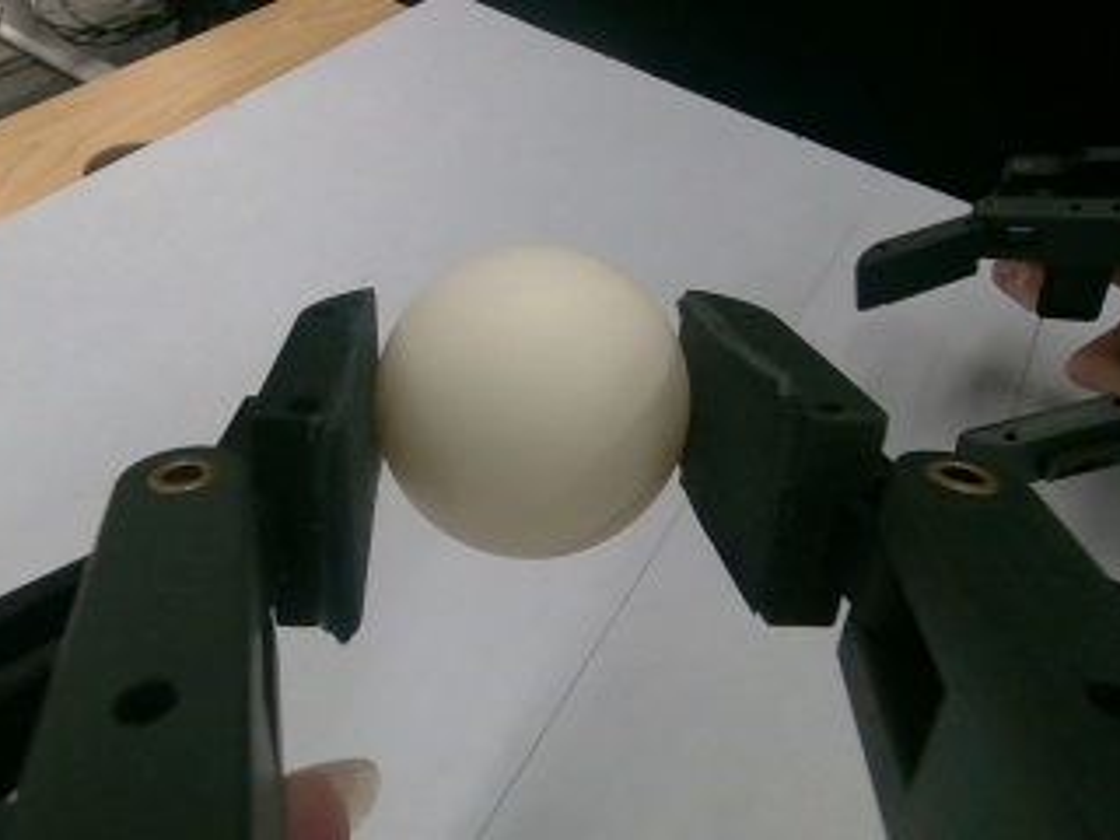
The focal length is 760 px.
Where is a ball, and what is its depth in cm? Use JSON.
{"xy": [533, 393], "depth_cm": 9.9}
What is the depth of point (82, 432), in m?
0.258
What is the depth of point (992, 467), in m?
0.079
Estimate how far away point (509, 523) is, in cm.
10.5
